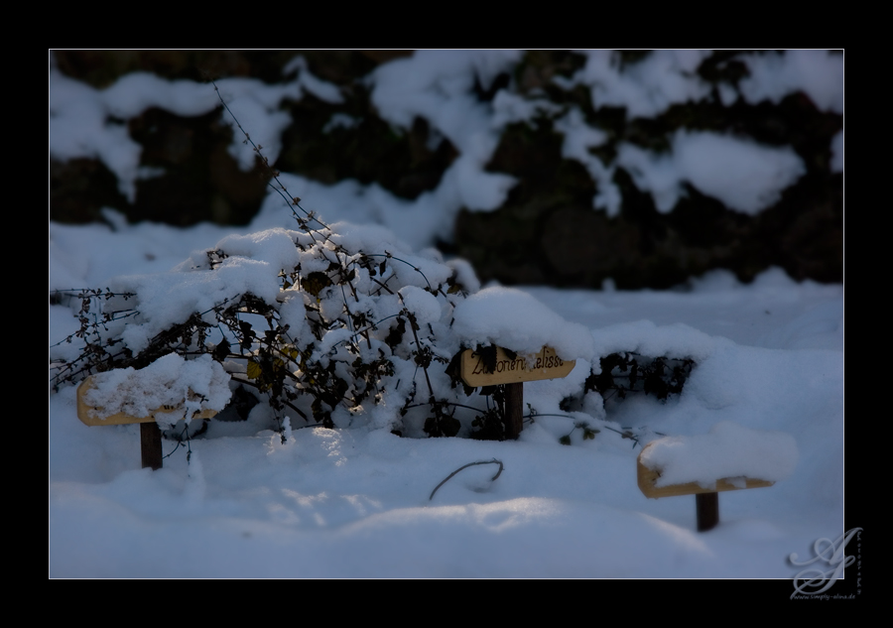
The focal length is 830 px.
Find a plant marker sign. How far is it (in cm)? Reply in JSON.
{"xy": [713, 465], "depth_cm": 112.8}
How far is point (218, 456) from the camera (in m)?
1.45
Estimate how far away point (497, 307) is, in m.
1.44
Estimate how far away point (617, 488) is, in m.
1.40
